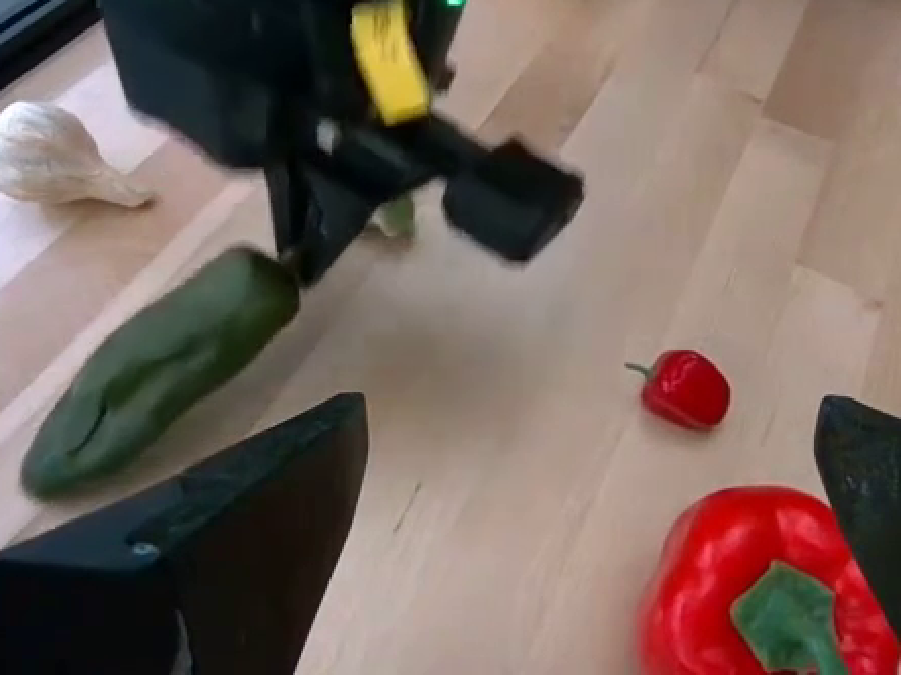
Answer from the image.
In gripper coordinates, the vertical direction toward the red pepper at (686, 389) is down.
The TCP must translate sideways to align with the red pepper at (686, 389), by 0.054 m right.
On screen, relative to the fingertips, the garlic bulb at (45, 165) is higher.
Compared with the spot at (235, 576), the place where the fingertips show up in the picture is higher.
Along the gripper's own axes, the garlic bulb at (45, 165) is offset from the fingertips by 0.232 m left, 0.019 m up and 0.204 m forward.
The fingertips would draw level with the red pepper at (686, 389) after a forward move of 0.153 m.
